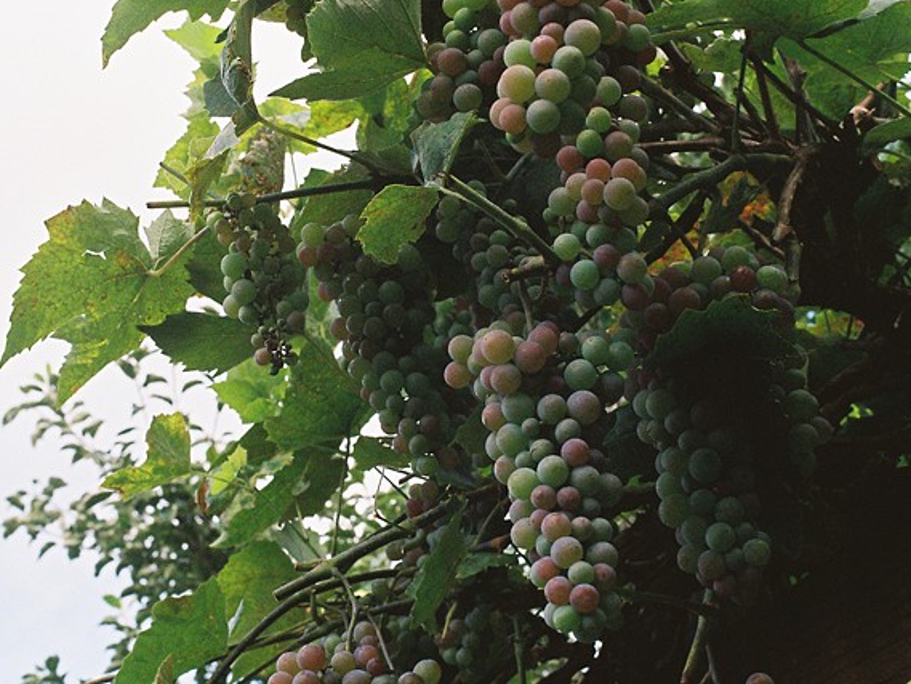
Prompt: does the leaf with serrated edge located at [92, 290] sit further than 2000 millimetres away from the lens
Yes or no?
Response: No

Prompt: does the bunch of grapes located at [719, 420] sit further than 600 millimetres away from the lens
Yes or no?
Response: Yes

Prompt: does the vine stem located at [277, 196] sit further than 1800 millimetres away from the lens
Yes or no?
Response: No

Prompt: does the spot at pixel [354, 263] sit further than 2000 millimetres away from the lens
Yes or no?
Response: No

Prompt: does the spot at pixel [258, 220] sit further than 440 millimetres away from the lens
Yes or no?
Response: Yes

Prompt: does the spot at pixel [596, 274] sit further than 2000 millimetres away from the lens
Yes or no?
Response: No

